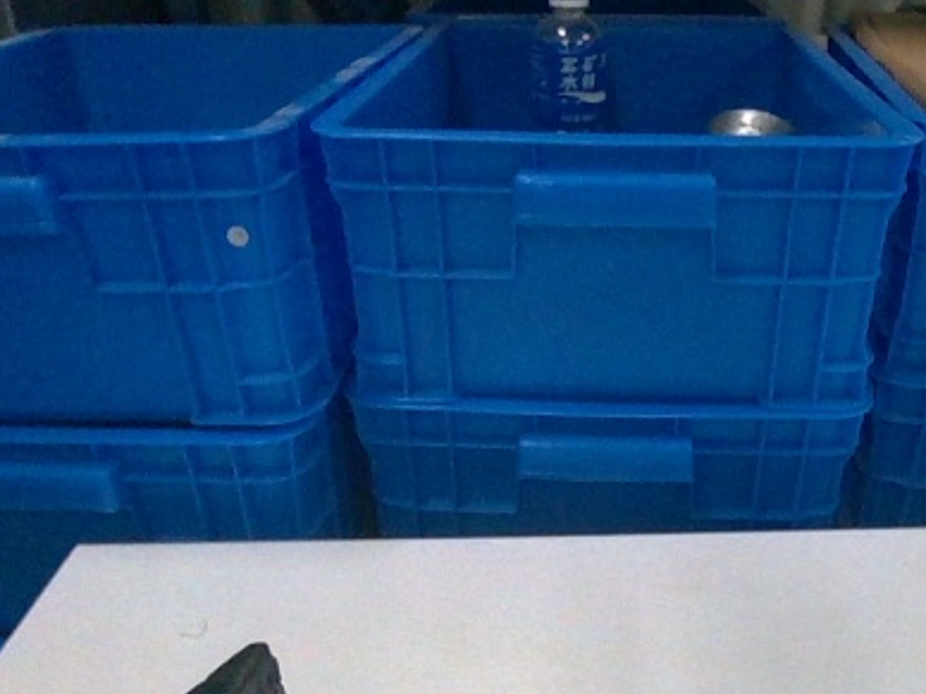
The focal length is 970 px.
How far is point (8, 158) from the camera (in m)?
0.454
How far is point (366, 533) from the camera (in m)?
0.637
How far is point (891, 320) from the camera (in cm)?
58.8
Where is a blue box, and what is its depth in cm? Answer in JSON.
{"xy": [650, 261], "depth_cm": 51.6}
